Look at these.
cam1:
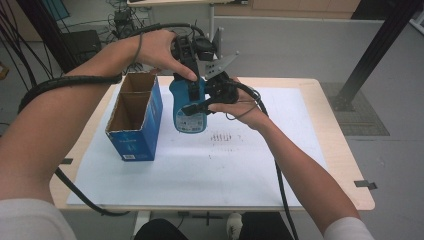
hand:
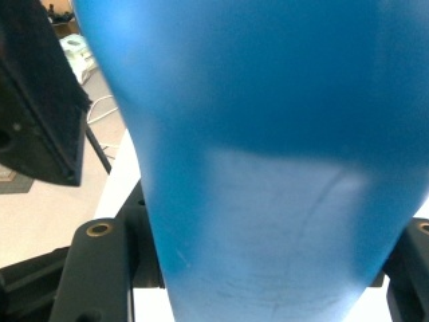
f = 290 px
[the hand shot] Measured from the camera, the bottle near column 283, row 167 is 0.04m away.
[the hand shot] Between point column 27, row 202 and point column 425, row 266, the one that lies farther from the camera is point column 27, row 202.
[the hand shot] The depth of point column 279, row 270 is 0.06m.
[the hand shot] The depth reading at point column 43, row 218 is 1.15m.
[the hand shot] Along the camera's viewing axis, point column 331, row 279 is 0.06m out.
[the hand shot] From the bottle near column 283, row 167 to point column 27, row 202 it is 1.41m.
